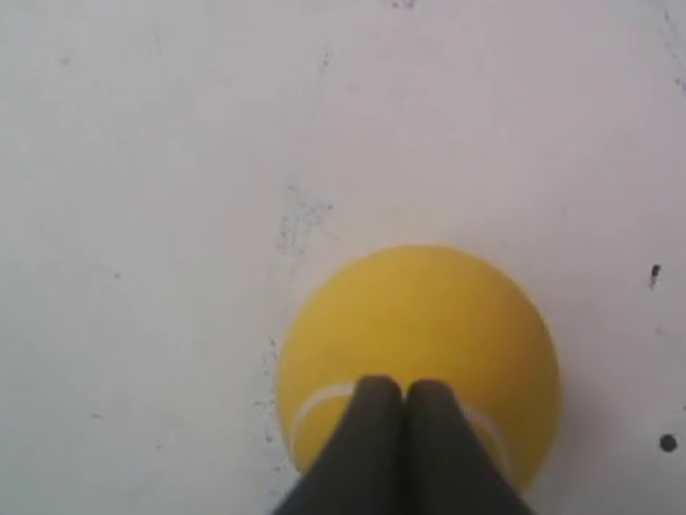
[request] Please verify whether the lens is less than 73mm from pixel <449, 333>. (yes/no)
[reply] no
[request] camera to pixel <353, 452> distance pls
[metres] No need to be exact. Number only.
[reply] 0.09
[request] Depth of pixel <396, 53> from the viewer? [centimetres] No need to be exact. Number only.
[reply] 20
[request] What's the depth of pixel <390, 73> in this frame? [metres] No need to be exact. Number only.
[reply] 0.20
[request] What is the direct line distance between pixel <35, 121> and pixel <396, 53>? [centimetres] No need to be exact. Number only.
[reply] 9
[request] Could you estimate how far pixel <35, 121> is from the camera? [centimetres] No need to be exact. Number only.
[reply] 21
